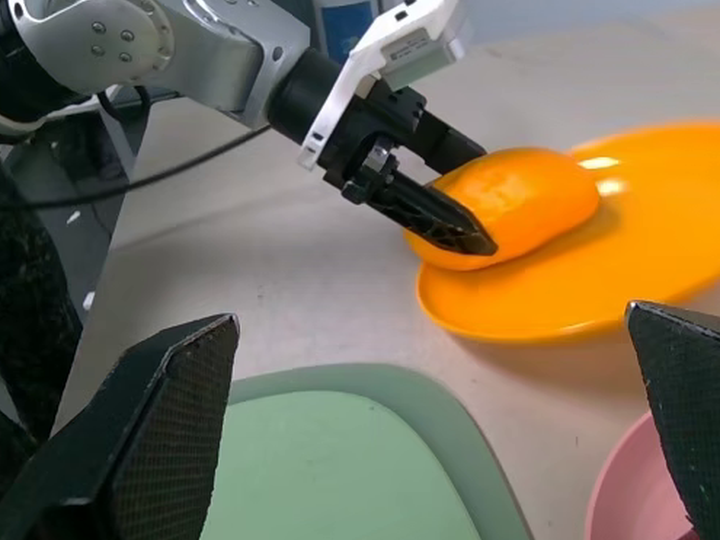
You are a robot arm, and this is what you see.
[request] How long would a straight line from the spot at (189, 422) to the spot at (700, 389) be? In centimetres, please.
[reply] My estimate is 7.0 centimetres.
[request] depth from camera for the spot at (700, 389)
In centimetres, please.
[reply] 7.7 centimetres.
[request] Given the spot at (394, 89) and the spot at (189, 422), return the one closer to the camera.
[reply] The spot at (189, 422), it seems.
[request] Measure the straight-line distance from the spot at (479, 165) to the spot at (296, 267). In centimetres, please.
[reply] They're about 13.7 centimetres apart.
